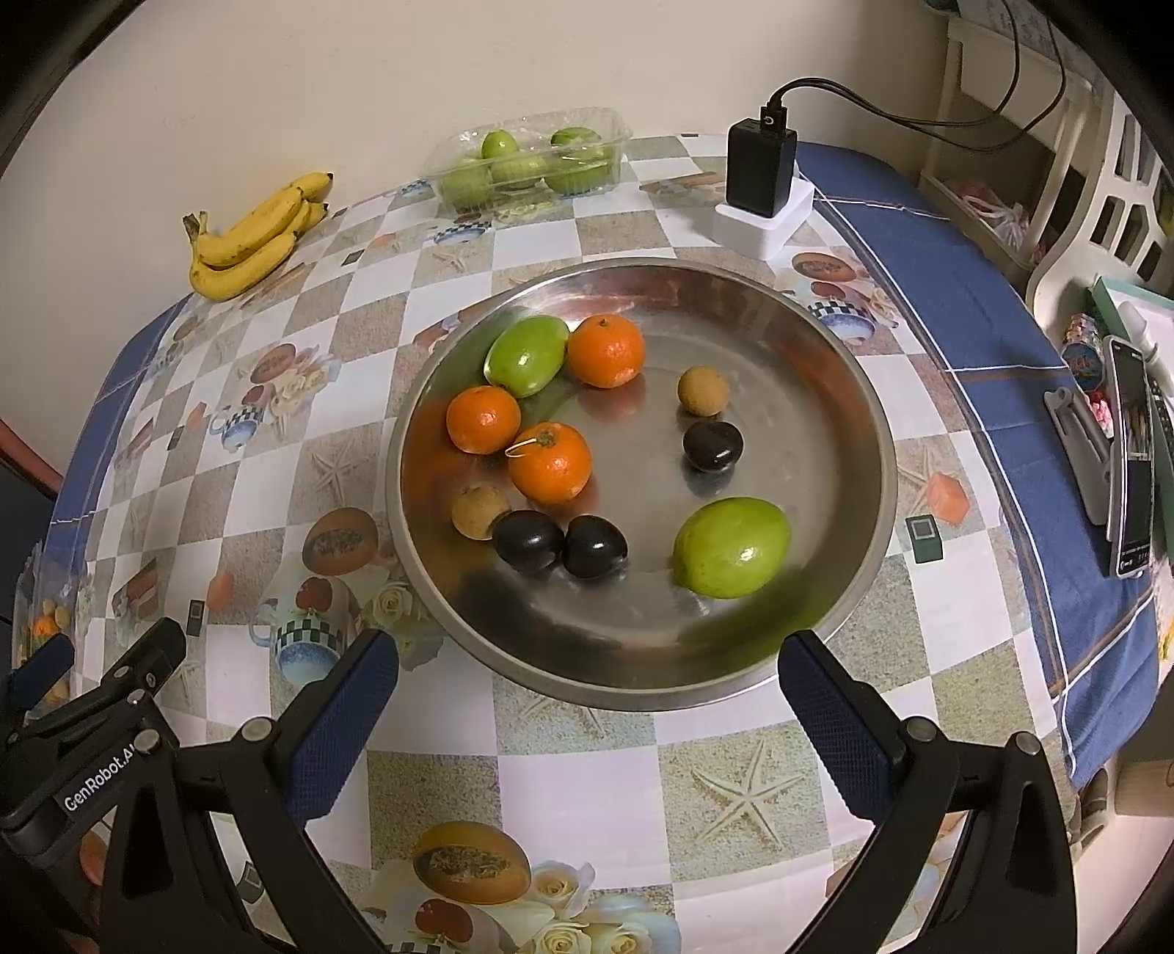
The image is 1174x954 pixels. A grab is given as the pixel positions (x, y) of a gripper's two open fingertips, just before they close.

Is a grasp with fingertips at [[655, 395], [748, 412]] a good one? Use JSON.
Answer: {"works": true}

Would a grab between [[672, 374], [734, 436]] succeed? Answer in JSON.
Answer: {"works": false, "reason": "blocked"}

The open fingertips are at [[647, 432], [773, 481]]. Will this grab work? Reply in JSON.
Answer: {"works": true}

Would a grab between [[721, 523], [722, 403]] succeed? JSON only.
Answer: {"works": false, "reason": "blocked"}

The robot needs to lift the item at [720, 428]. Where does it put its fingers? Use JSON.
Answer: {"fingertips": [[660, 444], [759, 471]]}

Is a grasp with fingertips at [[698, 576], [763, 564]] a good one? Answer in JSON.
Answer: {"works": false, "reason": "too_narrow"}

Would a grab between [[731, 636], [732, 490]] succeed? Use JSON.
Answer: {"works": true}

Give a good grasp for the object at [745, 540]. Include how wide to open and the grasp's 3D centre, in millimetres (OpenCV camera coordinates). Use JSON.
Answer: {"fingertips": [[722, 495], [734, 630]], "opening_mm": 59, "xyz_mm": [59, 23, 179]}

